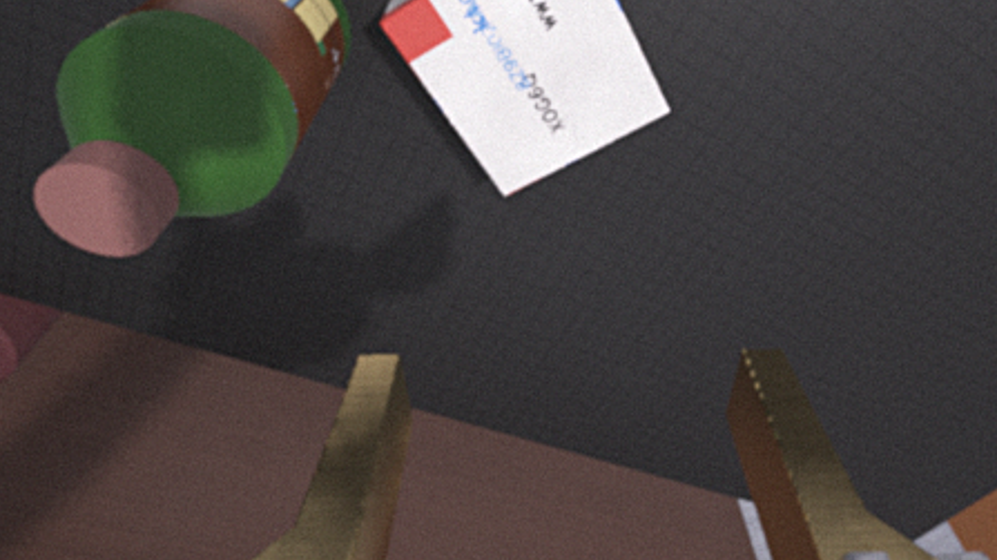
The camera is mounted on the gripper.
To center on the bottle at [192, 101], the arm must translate left.
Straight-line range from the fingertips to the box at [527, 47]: 7.2 in.
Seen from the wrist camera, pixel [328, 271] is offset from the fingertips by 5.5 in to the left.
